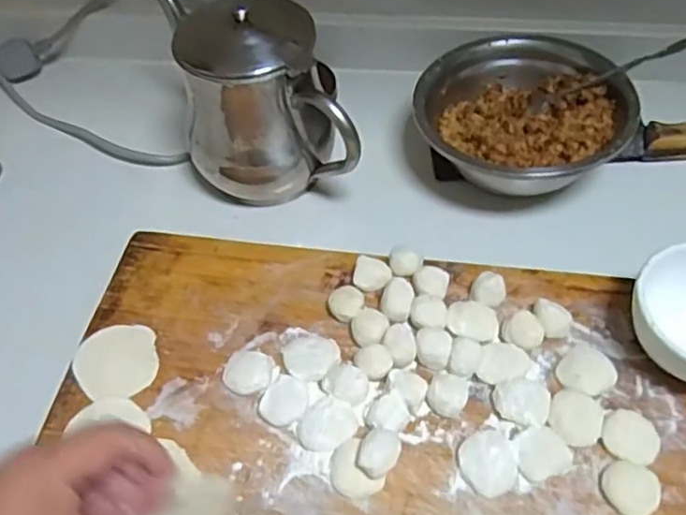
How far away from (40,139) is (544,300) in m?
0.487

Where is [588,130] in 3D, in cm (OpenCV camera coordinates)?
(19.4, -10.0, 51.4)

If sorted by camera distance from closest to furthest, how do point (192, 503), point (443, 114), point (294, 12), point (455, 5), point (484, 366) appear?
point (192, 503)
point (484, 366)
point (294, 12)
point (443, 114)
point (455, 5)

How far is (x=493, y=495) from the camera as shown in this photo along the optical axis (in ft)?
1.261

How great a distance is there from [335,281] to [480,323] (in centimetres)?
11.0

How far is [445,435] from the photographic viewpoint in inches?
16.14

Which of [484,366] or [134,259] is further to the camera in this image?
[134,259]

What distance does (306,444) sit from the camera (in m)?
0.408

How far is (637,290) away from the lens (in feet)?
1.339

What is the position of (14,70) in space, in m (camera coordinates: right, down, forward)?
(-0.329, -0.187, 0.671)

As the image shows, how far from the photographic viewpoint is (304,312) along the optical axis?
1.543ft

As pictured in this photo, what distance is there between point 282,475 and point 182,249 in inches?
7.73

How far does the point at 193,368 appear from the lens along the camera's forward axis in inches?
17.57

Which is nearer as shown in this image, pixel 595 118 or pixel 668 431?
pixel 668 431

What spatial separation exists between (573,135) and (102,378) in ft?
1.287

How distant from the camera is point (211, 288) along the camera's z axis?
0.487 meters

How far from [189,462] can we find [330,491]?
0.088 metres

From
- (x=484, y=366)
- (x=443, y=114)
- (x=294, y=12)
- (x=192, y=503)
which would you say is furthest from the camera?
(x=443, y=114)

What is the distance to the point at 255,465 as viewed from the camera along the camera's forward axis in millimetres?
404

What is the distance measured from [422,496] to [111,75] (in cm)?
53.0

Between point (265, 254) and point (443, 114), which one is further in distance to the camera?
point (443, 114)

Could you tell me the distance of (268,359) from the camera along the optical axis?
0.445 metres

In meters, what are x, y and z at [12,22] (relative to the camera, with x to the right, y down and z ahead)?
(-0.351, -0.249, 0.711)
